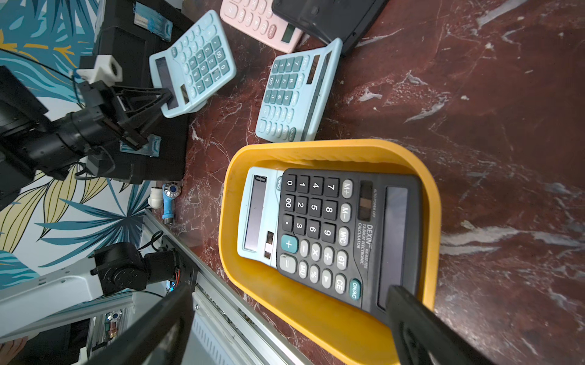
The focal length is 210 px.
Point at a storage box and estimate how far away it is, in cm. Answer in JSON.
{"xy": [344, 330], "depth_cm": 18.0}
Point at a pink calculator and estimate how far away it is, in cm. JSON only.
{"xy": [248, 15], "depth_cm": 31.7}
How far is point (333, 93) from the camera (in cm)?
26.2
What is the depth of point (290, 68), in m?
0.285
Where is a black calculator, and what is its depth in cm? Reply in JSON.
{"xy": [350, 236], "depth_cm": 19.7}
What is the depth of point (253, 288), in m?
0.241
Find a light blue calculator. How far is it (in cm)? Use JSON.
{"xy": [193, 67], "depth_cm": 34.2}
